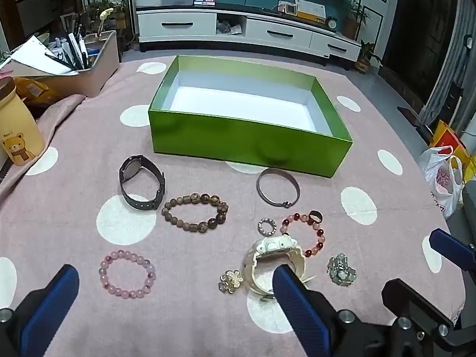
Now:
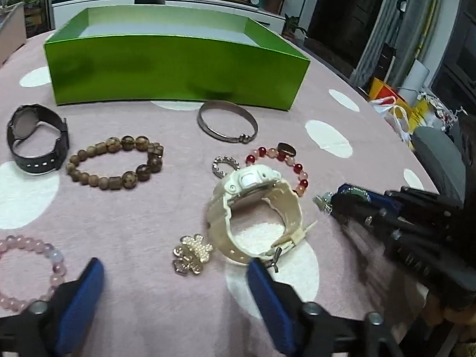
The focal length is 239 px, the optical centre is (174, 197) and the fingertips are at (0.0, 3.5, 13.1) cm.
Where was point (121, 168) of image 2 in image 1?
[198, 217]
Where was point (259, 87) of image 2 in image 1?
[310, 158]
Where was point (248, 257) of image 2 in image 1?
[261, 290]
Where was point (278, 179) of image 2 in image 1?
[294, 246]
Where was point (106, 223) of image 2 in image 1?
[184, 253]
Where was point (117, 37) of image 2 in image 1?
[205, 117]
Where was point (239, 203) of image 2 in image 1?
[266, 256]
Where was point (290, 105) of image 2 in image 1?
[334, 173]
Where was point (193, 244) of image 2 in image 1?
[232, 276]
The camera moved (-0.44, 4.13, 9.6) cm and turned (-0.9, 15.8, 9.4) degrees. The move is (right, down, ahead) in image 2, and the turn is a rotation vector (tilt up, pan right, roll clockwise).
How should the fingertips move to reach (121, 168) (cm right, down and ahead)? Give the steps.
In image 1: (198, 217)
Lens distortion: small
Without the rotation = (198, 217) rotated by (0.9, -15.8, -9.4) degrees = (135, 215)
Parallax in y = 215 − 168 = 47 px
Pixels from centre = 215 − 197 = 18 px
Depth = (focal length × move down − pixels from centre × move ahead) / parallax = (239 × 4.13 − 18 × 9.6) / 47 = (987.07 − 172.8) / 47 = 814.27 / 47 = 17.3 cm
Right of the camera = (x − centre x) × depth / focal length = (121 − 174) × 17.3 / 239 = -3.8 cm
Down from the camera = (y − centre y) × depth / focal length = (168 − 197) × 17.3 / 239 = -2.1 cm
From the fingertips = (right, down, depth) − fingertips = (-3.8, -2.1, 17.3) − (0.0, 3.5, 13.1) = (-3.8, -5.6, 4.2) cm
Is that point where the fingertips would close? no
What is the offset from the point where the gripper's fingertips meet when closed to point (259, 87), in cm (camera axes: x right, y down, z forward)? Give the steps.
In image 1: (310, 158)
Lens distortion: too large to triangulate
Depth ≈ 23.0 cm
Right of the camera ≈ 9.4 cm
Down from the camera ≈ -12.1 cm
From the fingertips = (right, down, depth) − fingertips = (9.4, -12.1, 23.0) − (0.0, 3.5, 13.1) = (9.4, -15.6, 9.9) cm
Is that point where the fingertips would close? no
